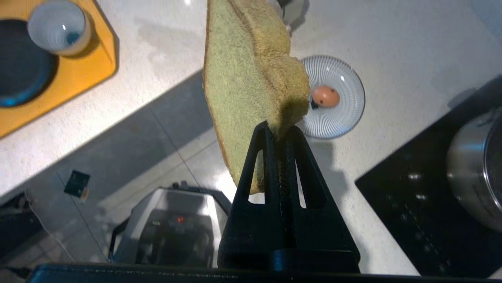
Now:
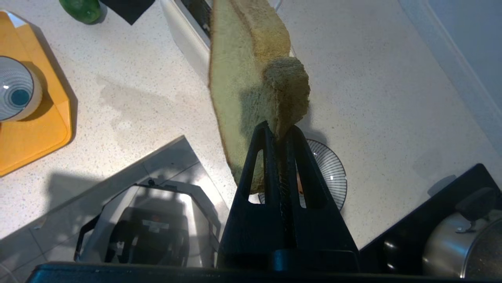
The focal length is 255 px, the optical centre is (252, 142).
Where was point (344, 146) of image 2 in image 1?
[361, 65]
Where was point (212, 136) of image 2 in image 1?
hidden
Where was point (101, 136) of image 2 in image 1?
[140, 68]
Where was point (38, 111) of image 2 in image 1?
[88, 48]
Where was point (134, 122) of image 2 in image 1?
[167, 55]
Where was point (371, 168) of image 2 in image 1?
[389, 85]
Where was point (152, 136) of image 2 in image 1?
[183, 65]
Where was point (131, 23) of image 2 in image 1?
out of view
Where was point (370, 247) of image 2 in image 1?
[392, 158]
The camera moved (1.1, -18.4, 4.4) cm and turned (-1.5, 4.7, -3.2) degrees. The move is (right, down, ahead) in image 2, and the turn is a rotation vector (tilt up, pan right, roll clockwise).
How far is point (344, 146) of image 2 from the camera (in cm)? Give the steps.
Same point in image 1: (361, 65)
Lens distortion: small
With the camera's turn undone = (361, 65) rotated by (1.5, -4.7, 3.2) degrees = (342, 66)
Disparity in y = 66 − 146 = -80 px
Pixels from centre = 66 − 142 = -76 px
Depth = (focal length × move down − pixels from centre × move ahead) / disparity = (255 × (-18.4) − (-76) × 4.4) / (-80) = (-4692 − (-334.4)) / (-80) = -4357.6 / (-80) = 54.5 cm
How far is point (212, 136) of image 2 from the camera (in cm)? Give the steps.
Same point in image 1: hidden, so can't triangulate
Depth ≈ 52.1 cm
